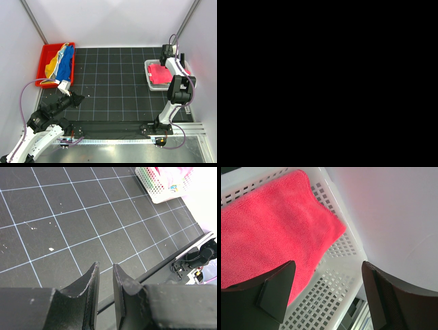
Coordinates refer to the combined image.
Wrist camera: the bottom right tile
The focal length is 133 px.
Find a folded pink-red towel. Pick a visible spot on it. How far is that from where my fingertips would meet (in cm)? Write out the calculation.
Where the fingertips would meet: pixel (327, 264), depth ≈ 14.9 cm
Folded pink-red towel: pixel (272, 224), depth ≈ 19.3 cm
Ahead = object depth − fingertip depth = 19.3 − 14.9 = 4.4 cm
Right of the fingertips ≈ -8.2 cm
Down from the fingertips ≈ -5.2 cm
Total distance = √(ahead² + right² + down²) = √(4.4² + (-8.2)² + (-5.2)²) = 10.7 cm
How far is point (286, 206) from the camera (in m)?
0.201
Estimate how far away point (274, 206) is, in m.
0.190
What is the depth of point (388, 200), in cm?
19.7
